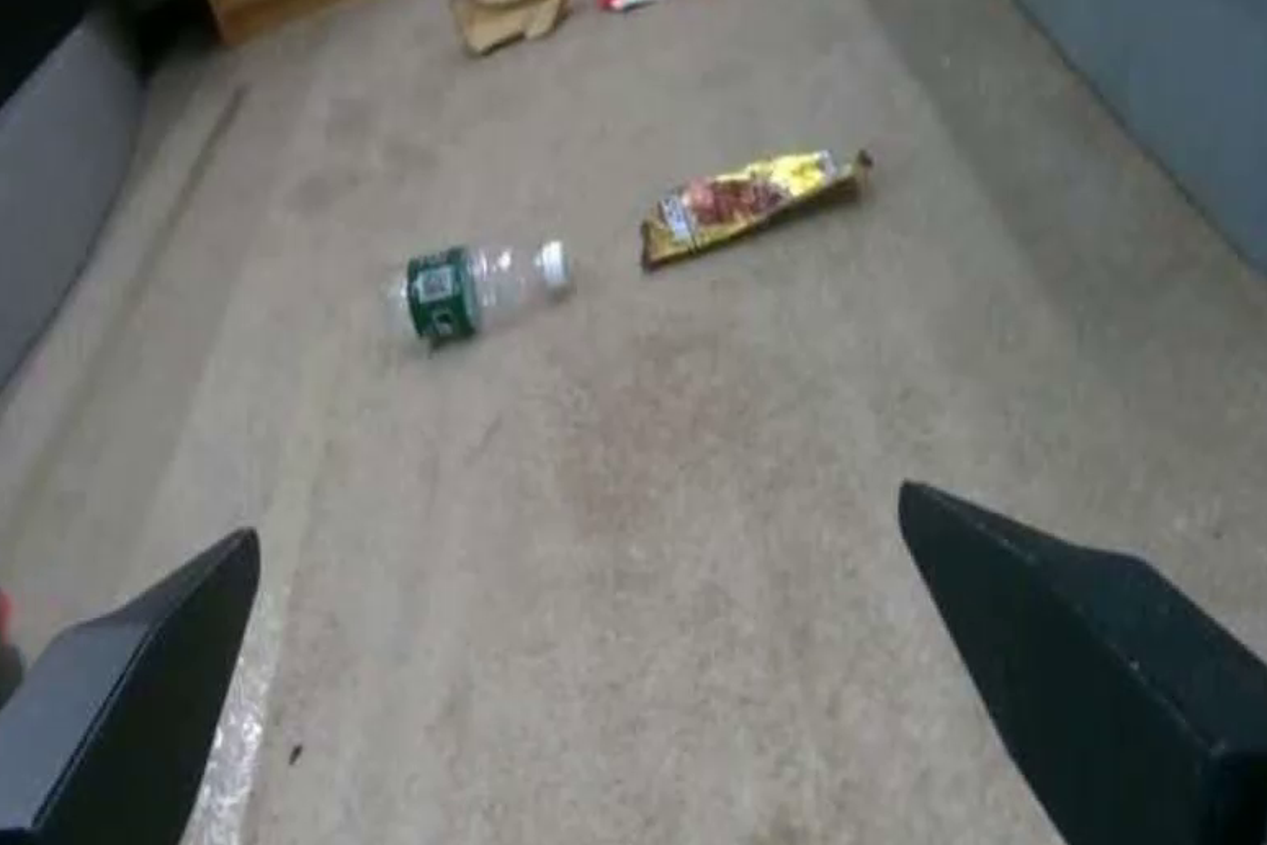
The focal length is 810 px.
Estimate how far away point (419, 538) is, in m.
0.64
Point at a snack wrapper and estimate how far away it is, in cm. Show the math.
Location: (707, 213)
Edge pixels: (739, 170), (762, 226)
Apparent span = sqrt((762 - 739)**2 + (226 - 170)**2) = 61 px
True span ~ 5.8 cm
Depth = focal length * true span / apparent span = 810 * 5.8 / 61 = 77.0 cm
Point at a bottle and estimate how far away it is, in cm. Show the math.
Location: (455, 295)
Edge pixels: (394, 308), (566, 267)
Apparent span = sqrt((566 - 394)**2 + (308 - 267)**2) = 177 px
True span ~ 16.7 cm
Depth = focal length * true span / apparent span = 810 * 16.7 / 177 = 76.4 cm
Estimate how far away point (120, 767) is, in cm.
8.4
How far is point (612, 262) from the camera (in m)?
0.77
